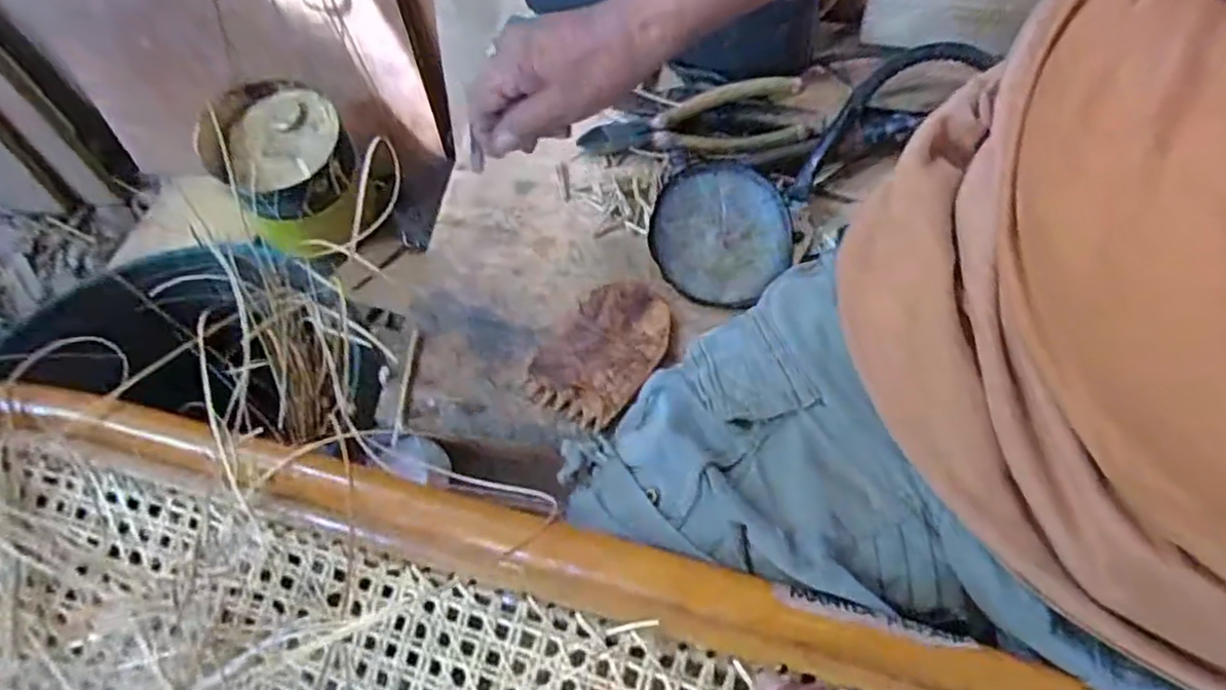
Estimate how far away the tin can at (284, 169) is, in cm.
86.1
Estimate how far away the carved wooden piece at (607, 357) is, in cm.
45.6
